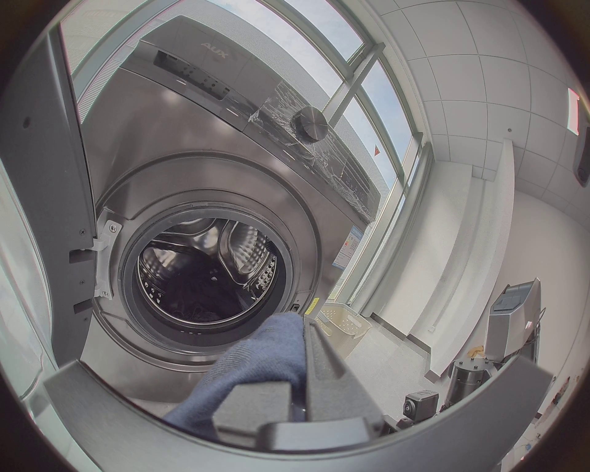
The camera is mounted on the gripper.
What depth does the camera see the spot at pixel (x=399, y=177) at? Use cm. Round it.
190 cm

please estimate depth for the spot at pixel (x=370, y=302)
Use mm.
1958 mm

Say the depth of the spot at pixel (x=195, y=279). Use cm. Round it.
47 cm

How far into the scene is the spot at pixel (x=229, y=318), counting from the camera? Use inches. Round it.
14 in

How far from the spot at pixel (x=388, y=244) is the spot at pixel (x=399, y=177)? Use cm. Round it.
95 cm

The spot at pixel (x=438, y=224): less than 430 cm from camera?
Yes

